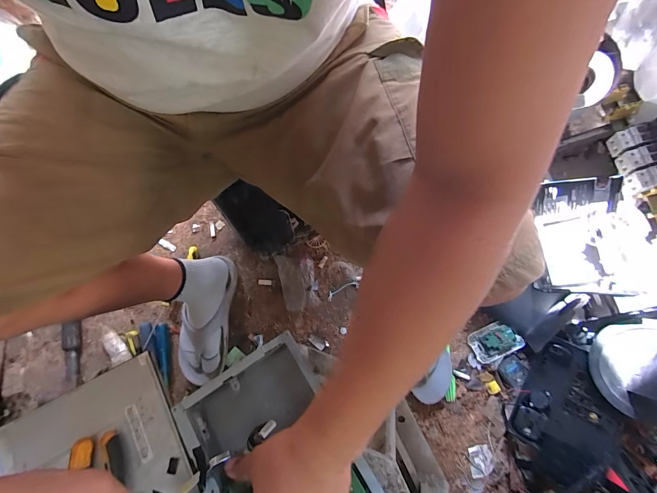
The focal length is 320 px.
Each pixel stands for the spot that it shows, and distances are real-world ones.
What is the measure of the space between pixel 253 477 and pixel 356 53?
15.36 inches

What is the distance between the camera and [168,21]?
0.658ft

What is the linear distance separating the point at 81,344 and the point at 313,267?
0.544 m

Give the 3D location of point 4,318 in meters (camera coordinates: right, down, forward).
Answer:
(-0.306, 0.068, 0.305)

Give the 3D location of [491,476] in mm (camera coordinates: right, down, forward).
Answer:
(319, 451, 635)

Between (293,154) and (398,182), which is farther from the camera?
(293,154)

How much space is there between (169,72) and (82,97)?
14.1 cm

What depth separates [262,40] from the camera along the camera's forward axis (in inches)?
9.22

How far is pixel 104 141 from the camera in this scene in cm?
32.7

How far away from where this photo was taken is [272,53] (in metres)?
0.239

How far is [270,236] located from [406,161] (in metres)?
0.538

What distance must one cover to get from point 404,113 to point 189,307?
0.572 meters

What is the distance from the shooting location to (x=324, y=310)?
0.734 meters

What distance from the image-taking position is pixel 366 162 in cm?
29.5

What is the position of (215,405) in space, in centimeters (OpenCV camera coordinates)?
(-13.1, 18.3, 37.2)

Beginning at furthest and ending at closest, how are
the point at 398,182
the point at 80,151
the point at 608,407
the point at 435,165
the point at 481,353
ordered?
the point at 481,353
the point at 608,407
the point at 80,151
the point at 398,182
the point at 435,165

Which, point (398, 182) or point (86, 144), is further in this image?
point (86, 144)

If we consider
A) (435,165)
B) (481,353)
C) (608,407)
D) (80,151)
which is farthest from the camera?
(481,353)

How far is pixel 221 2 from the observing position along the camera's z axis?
20.7 centimetres

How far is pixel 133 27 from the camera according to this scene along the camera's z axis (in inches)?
7.67

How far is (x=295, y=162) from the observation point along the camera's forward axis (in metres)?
0.344

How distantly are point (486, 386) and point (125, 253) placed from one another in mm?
703

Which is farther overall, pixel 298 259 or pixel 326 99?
pixel 298 259
